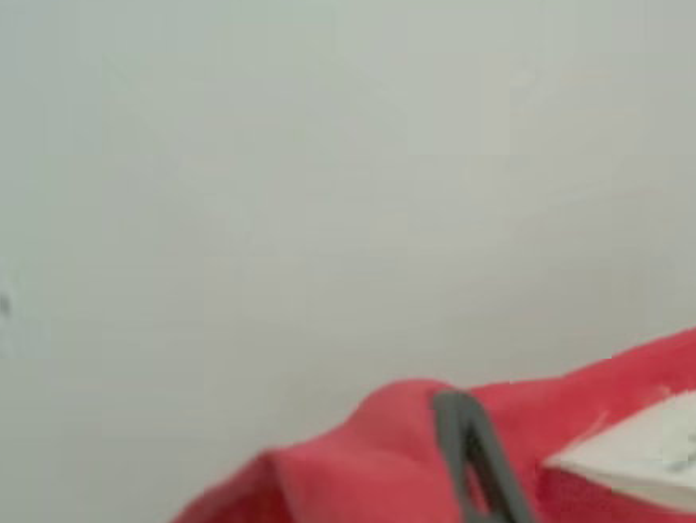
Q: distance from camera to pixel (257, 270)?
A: 13.8 inches from the camera.
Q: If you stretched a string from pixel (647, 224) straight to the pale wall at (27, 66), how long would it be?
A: 12.7 inches
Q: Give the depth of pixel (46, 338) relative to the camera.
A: I'd say 12.8 inches.
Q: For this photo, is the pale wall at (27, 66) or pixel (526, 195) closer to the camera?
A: The closer one is the pale wall at (27, 66).
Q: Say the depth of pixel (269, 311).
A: Looks like 14.2 inches.
